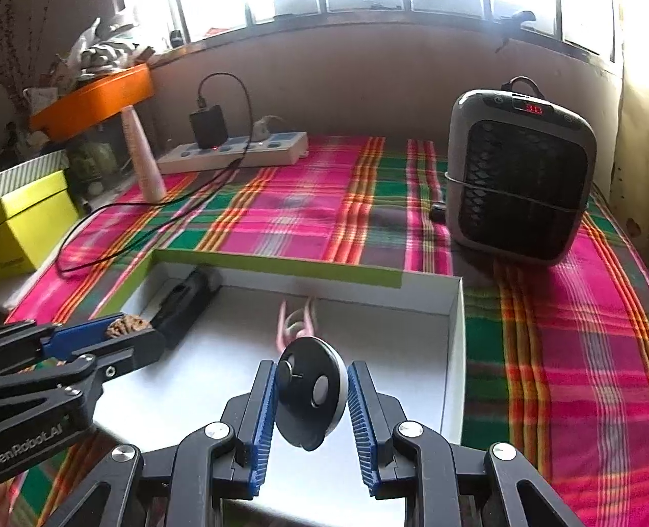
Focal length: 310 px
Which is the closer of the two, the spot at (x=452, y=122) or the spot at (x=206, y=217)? the spot at (x=452, y=122)
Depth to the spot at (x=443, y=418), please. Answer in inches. 5.7 inches
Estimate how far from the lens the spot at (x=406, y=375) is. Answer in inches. 6.7 inches
